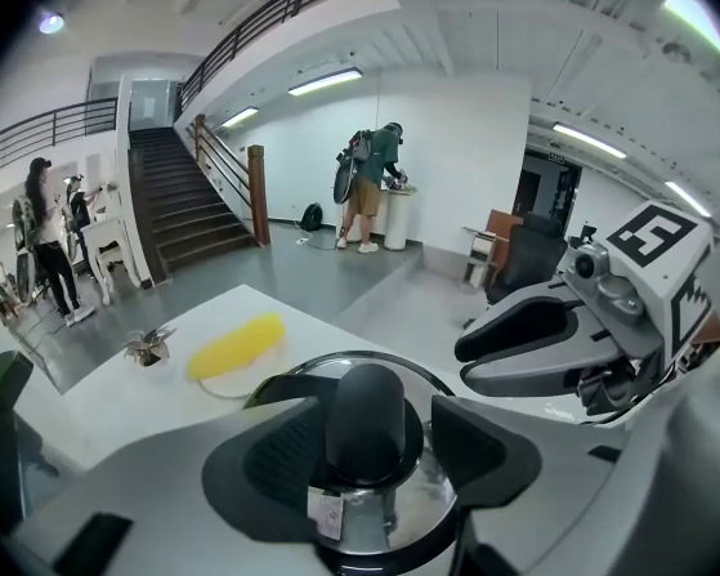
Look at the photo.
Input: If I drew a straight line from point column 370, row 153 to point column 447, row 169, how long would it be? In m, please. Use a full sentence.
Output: As the crow flies, point column 370, row 153 to point column 447, row 169 is 1.04 m.
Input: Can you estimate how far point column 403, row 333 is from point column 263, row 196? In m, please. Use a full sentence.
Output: The Euclidean distance from point column 263, row 196 to point column 403, row 333 measures 2.33 m.
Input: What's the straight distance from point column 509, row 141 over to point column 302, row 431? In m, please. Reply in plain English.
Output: Straight-line distance, point column 509, row 141 to point column 302, row 431: 3.00 m.
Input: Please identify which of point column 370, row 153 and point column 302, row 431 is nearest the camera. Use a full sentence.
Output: Of point column 370, row 153 and point column 302, row 431, the one in front from the camera's view is point column 302, row 431.
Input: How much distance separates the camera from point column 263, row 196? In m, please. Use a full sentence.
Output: By my estimate, point column 263, row 196 is 2.27 m from the camera.
